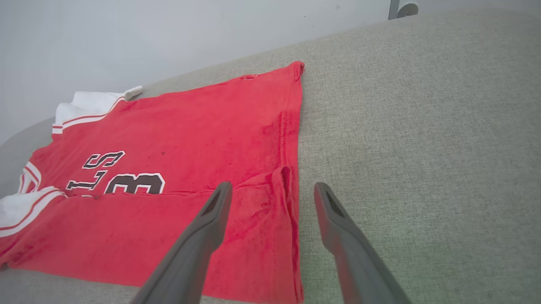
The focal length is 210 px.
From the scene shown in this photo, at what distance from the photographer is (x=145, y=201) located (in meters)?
0.214

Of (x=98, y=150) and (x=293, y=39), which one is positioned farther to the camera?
(x=293, y=39)

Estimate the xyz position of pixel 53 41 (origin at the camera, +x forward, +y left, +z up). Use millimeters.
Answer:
(471, 520, 265)

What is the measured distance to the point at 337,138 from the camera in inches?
7.76

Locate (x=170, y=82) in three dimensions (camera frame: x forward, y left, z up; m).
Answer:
(0.354, 0.169, 0.117)

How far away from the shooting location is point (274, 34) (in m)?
0.464

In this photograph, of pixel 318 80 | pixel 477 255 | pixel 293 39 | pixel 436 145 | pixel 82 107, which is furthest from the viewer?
pixel 293 39

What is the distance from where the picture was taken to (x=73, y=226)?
0.220 meters

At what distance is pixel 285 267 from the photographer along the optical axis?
0.485ft

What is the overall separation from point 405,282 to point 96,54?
72.0 cm

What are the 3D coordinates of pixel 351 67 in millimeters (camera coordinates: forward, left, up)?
(247, -98, 100)

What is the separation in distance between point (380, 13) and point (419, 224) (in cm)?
45.5

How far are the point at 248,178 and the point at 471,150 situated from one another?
0.612 ft

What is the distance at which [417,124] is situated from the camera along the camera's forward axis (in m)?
0.185

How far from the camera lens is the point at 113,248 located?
19.8 cm

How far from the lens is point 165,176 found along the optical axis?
225mm

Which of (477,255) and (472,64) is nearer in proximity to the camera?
(477,255)

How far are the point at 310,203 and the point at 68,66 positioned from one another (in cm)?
73.1

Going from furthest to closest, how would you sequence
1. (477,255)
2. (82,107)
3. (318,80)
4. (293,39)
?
1. (293,39)
2. (82,107)
3. (318,80)
4. (477,255)

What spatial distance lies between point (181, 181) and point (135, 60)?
0.476 meters

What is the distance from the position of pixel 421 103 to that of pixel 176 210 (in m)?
0.255

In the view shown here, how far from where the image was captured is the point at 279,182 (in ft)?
0.576

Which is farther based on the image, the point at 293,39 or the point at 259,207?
the point at 293,39
